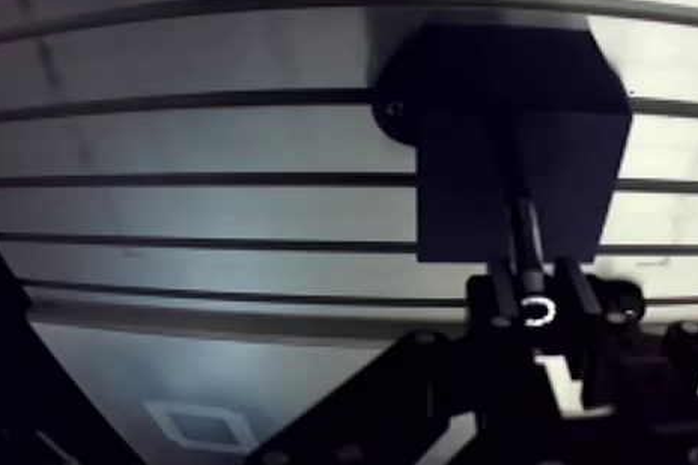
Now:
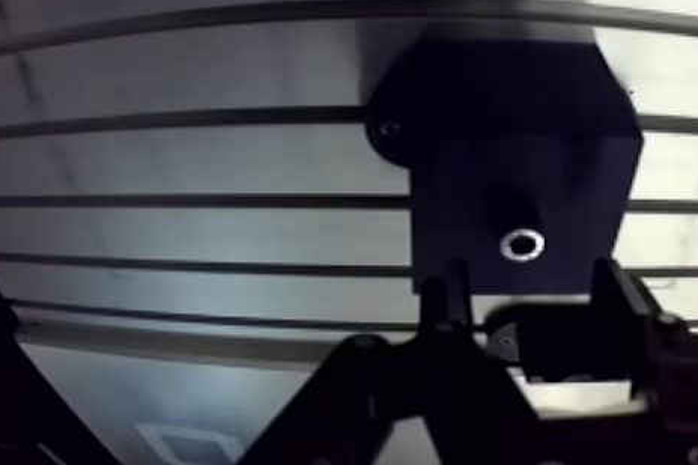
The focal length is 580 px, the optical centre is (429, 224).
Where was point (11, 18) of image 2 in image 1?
[33, 5]
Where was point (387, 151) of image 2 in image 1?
[393, 130]
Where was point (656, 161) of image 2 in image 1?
[647, 142]
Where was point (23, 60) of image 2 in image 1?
[44, 45]
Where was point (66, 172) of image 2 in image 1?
[82, 153]
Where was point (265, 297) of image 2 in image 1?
[273, 273]
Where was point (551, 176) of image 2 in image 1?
[545, 153]
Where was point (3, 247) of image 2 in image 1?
[16, 227]
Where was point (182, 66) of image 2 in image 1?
[197, 51]
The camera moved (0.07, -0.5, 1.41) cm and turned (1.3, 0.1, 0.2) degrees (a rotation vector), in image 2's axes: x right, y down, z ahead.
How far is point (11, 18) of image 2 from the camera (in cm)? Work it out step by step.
Match in image 1: (33, 5)
Lens distortion: too large to triangulate
Depth by eye: about 20.6 cm
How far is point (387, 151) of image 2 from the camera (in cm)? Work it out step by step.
Match in image 1: (393, 130)
Lens distortion: small
Corrected for the turn = (393, 130) rotated by (-1.3, -0.1, -0.2) degrees = (392, 144)
Disparity in y = 144 - 151 = -7 px, too small to triangulate
Depth by eye: about 24.8 cm
